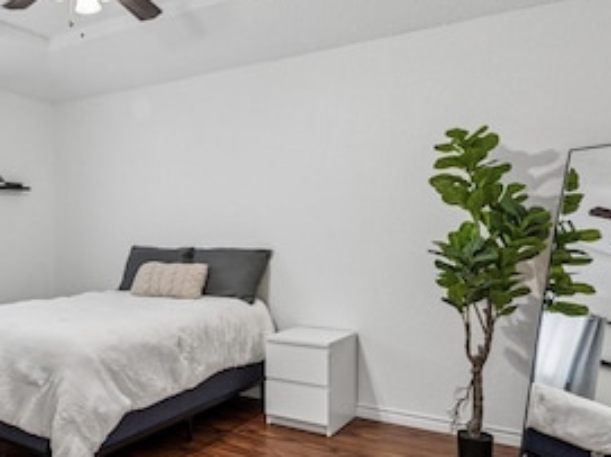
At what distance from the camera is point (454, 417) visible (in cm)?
341

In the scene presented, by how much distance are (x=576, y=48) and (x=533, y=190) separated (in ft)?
2.39

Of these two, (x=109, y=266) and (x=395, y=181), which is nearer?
(x=395, y=181)

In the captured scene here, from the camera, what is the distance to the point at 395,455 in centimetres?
310

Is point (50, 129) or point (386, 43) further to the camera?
point (50, 129)

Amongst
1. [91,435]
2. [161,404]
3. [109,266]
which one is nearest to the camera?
[91,435]

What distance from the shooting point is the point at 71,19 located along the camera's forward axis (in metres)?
3.36

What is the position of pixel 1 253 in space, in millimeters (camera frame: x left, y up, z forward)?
(2490, -202, 4353)

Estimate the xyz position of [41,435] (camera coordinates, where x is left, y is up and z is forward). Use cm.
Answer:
(112, -88, 226)

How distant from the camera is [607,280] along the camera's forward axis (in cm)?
291

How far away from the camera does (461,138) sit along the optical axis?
3137 mm

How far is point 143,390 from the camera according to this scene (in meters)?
2.58

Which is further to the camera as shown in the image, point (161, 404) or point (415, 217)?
point (415, 217)

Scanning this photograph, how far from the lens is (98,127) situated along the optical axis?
185 inches

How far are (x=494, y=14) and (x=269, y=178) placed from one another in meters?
1.58

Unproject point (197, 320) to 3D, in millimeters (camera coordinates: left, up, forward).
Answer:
(609, -507, 3118)

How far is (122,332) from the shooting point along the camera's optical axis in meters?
2.62

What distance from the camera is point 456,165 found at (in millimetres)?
3167

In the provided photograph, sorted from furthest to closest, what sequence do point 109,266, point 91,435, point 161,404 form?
point 109,266
point 161,404
point 91,435

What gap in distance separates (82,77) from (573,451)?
3.79m

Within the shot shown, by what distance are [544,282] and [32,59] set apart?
3.42 meters

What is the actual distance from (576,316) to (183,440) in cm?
200

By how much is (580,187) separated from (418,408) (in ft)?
4.81
